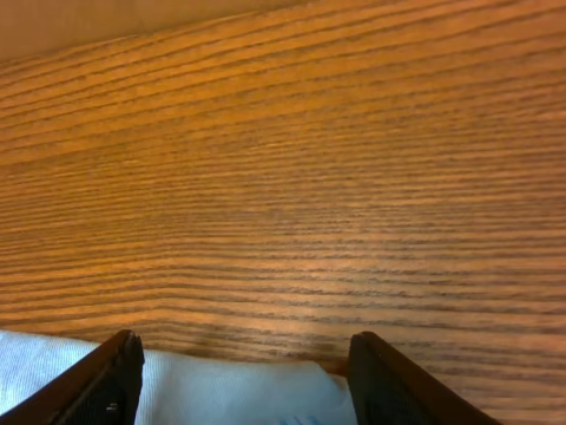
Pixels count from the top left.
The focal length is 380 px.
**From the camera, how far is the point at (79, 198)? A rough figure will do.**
About 0.16 m

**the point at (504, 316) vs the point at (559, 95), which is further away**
The point at (559, 95)

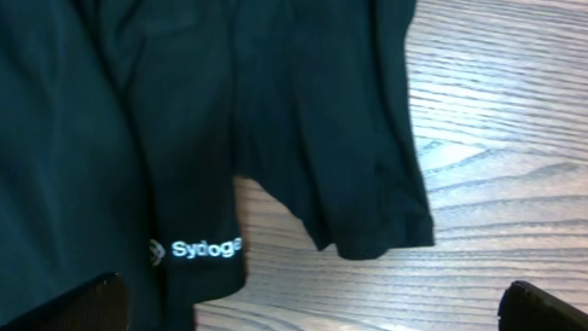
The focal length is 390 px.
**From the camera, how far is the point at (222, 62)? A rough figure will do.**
About 0.23 m

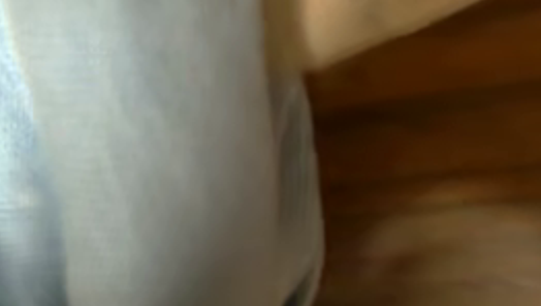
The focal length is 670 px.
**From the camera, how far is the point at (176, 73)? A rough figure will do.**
About 0.07 m

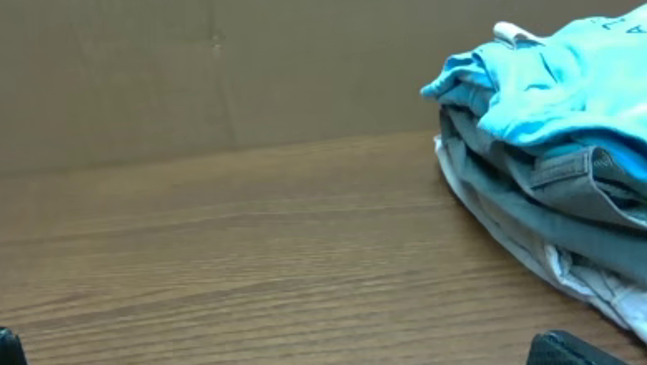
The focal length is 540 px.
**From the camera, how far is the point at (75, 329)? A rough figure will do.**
About 0.39 m

